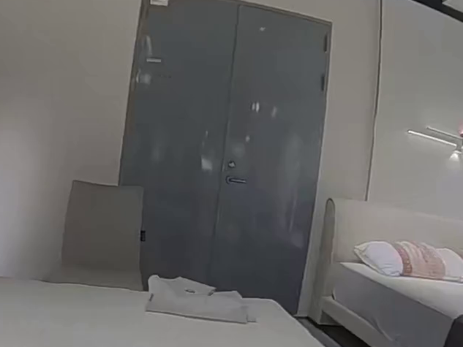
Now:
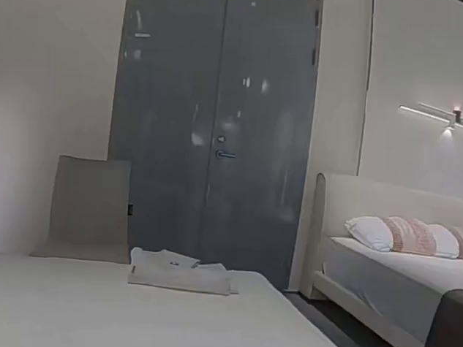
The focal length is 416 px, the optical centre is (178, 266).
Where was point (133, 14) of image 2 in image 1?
[144, 39]
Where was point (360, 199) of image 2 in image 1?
[369, 223]
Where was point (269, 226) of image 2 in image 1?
[279, 252]
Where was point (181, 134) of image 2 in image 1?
[190, 160]
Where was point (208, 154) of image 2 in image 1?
[218, 179]
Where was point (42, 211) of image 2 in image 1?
[53, 235]
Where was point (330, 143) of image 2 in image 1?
[339, 168]
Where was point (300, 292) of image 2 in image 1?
[310, 317]
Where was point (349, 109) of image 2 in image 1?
[357, 134]
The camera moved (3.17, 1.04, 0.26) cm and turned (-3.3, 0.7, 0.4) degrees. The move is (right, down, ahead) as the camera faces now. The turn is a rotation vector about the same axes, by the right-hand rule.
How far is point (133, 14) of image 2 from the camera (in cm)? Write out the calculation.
Same point in image 1: (144, 39)
Lens distortion: too large to triangulate
Depth ≈ 255.2 cm
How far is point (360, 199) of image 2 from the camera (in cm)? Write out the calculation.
Same point in image 1: (369, 223)
Lens distortion: too large to triangulate
Depth ≈ 281.7 cm
